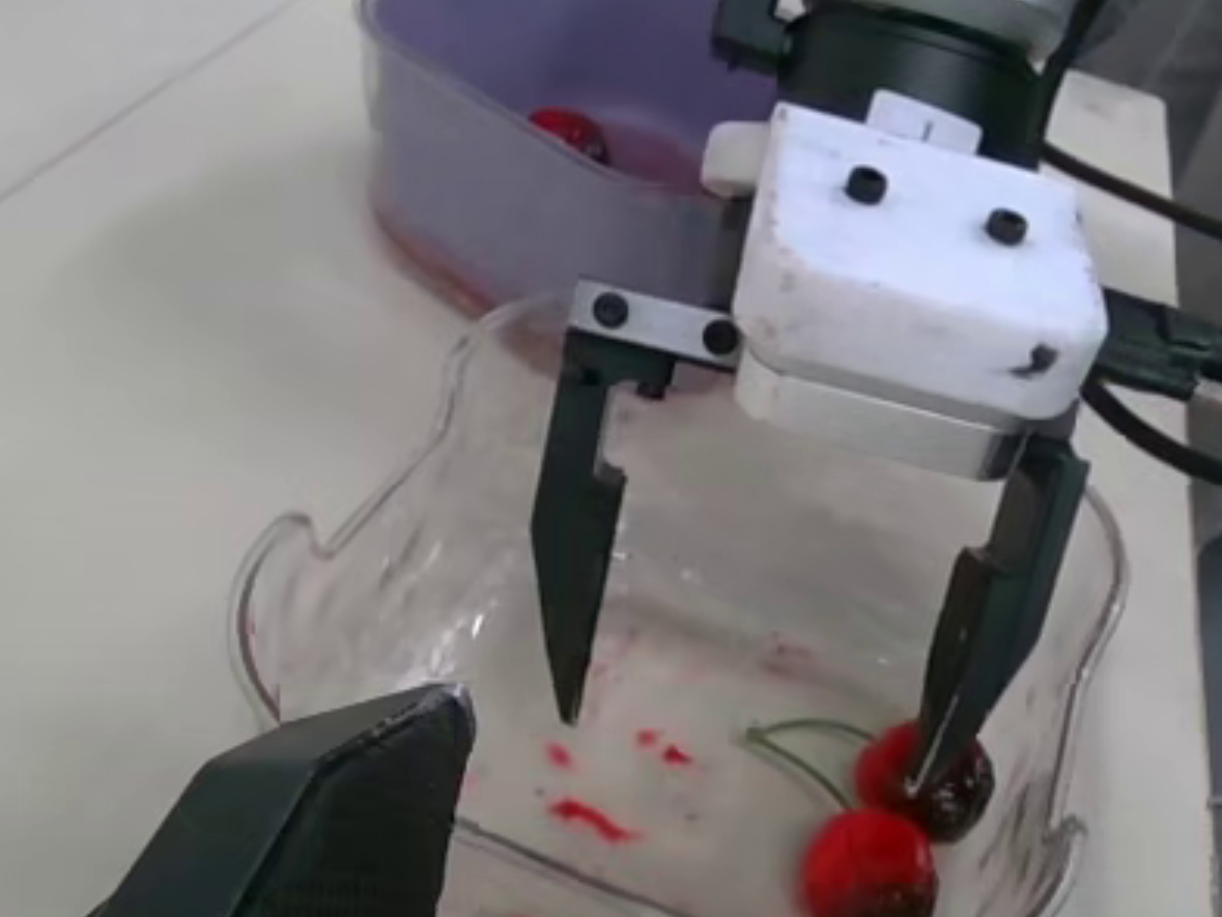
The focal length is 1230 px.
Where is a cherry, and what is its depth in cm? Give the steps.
Position in the image: (953, 803)
Edges: (868, 746), (987, 808)
Size in the image = sqrt((987 - 868)^2 + (808 - 746)^2) = 134 px
Actual size: about 3.0 cm
Distance = focal length * actual size / size in the image = 1230 * 3.0 / 134 = 27.5 cm
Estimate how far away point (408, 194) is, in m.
0.357
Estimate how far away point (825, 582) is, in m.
0.320
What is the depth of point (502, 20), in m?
0.403
